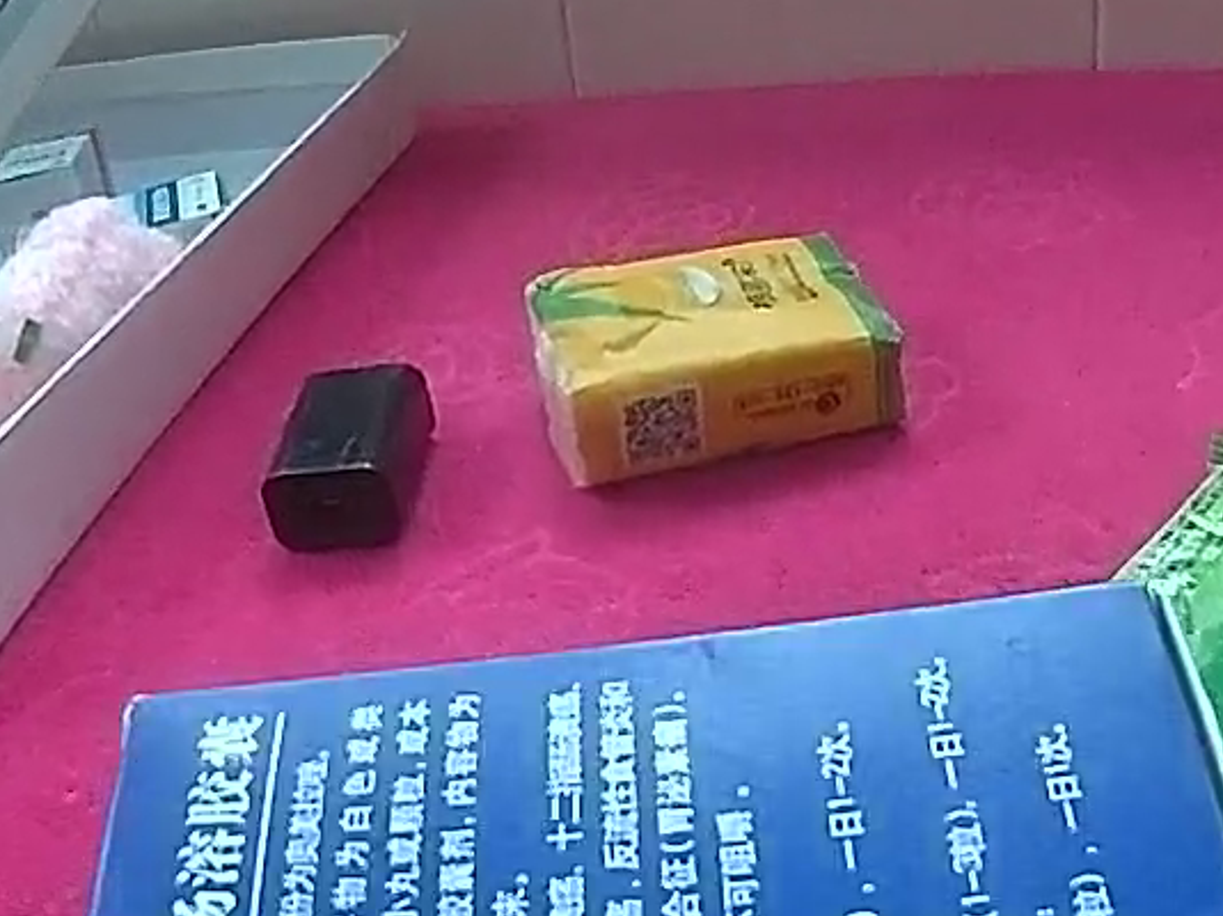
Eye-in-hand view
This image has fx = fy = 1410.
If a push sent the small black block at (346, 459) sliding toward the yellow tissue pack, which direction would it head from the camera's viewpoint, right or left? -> right
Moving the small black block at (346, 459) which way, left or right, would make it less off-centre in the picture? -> right
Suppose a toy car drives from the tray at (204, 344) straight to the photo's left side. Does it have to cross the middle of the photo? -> no
